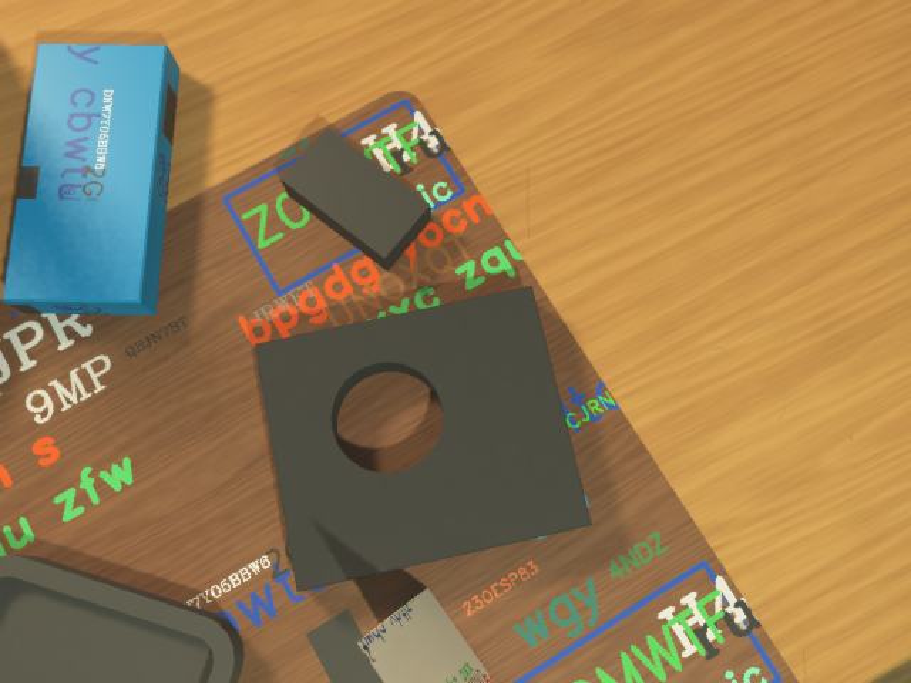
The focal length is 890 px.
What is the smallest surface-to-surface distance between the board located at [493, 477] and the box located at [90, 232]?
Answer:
Approximately 5 centimetres
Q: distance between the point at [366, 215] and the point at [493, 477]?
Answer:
Approximately 13 centimetres
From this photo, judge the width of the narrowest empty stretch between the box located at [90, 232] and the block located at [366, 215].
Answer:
Approximately 6 centimetres
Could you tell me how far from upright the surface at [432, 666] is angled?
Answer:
Approximately 16 deg
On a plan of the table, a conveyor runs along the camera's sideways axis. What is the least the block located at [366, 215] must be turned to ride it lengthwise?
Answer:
Approximately 38 deg
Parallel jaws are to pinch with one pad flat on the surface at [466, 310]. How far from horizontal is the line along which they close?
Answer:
Approximately 90 deg
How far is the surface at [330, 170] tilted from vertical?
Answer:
Approximately 90 deg
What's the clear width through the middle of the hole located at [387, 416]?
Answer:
Approximately 5 centimetres
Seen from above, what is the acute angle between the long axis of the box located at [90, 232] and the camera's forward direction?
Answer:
Approximately 0 deg
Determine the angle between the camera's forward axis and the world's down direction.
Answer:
Approximately 14 deg
